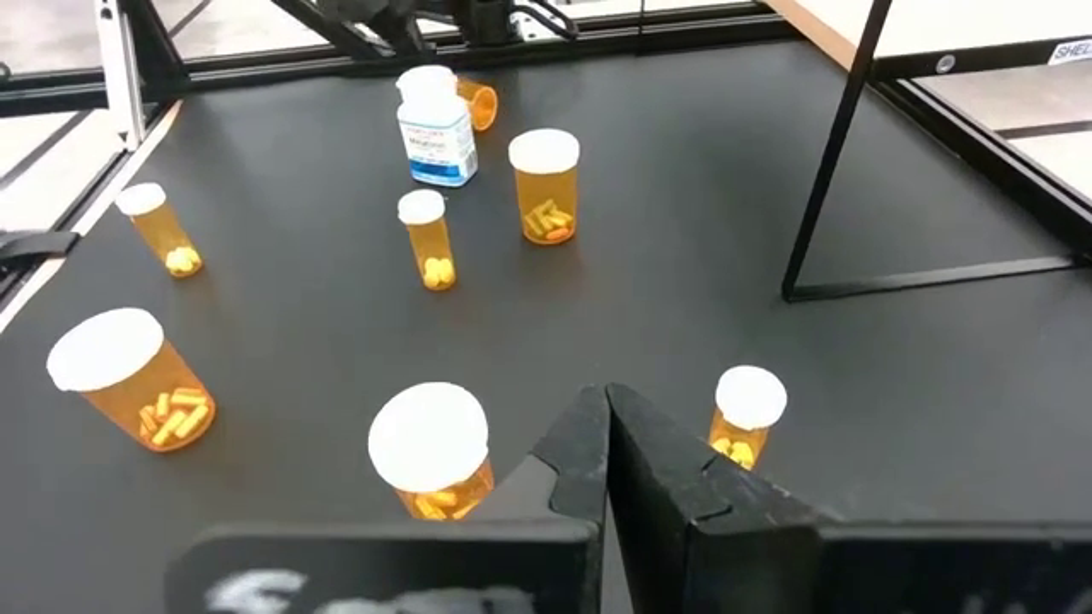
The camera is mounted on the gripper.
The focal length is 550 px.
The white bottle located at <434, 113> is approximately 5.5 centimeters in width.
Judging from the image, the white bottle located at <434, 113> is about 8.9 centimeters long.
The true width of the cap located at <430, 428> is 4.6 centimeters.
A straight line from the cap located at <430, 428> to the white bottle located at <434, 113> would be 27.4 centimeters long.
